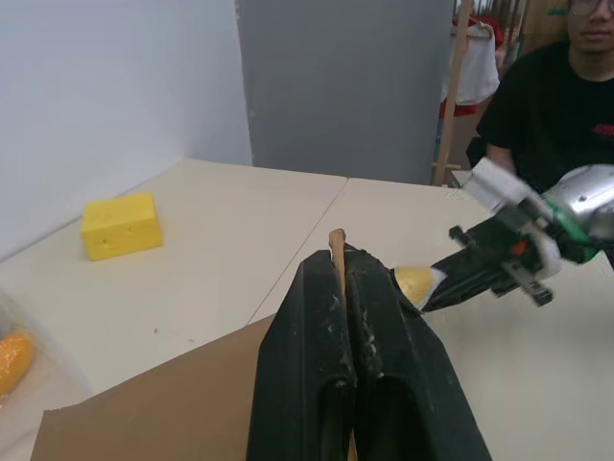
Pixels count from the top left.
Query: If I drew a straight line from the surface at column 571, row 116 to the surface at column 254, row 295, how long would it be? Report lengths in mm. No need to be exact.
Result: Straight line: 868 millimeters.
Query: please estimate depth for the surface at column 518, row 157
Report lengths in mm. No need to be exact.
Result: 953 millimeters.
Query: what is distance of the surface at column 480, row 279 to the camera
Report lengths in mm. No need to be exact.
Result: Somewhere near 289 millimeters.
Query: Of the two, the surface at column 254, row 295 and the surface at column 423, row 351, which one is farther back?
Result: It's the surface at column 254, row 295.
Query: Kindly provide the distance between the surface at column 518, row 157 and the surface at column 480, row 279. Report lengths in mm. No need to be exact.
Result: Just about 802 millimeters.
Query: Calculate the distance from the surface at column 105, row 241 to the surface at column 14, row 359. Report lengths in mm. No need to be exact.
Result: Looks like 232 millimeters.
